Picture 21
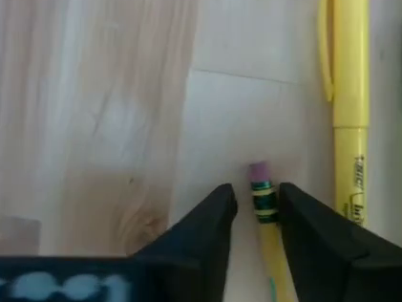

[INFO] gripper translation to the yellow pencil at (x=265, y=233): 0.002 metres right, 0.004 metres down, 0.014 metres back.
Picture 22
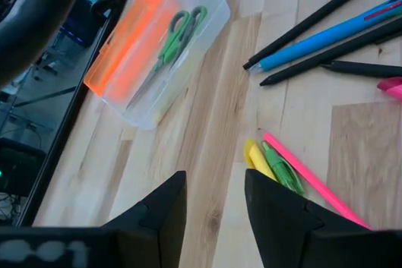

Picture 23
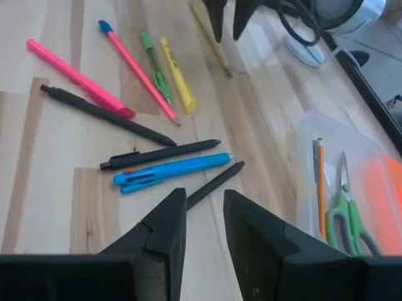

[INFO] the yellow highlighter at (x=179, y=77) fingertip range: 0.270 metres.
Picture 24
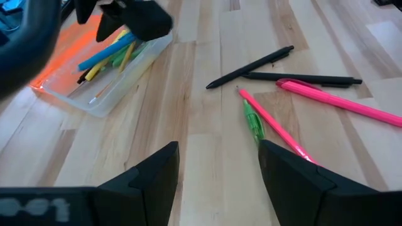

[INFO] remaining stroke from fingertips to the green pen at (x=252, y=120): 0.130 metres.
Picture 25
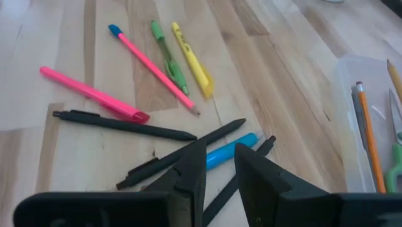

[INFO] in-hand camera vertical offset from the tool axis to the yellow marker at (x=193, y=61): 0.027 metres up.
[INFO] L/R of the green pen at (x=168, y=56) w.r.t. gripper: Left.
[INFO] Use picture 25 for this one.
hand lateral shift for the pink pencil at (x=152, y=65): 0.071 metres left.
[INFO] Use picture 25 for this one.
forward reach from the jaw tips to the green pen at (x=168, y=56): 0.178 metres.
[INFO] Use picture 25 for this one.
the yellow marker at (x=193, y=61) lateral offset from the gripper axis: 0.022 metres left.
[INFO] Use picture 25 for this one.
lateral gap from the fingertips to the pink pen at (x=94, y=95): 0.124 metres left.
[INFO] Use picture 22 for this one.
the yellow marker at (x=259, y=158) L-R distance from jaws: 0.048 metres right.
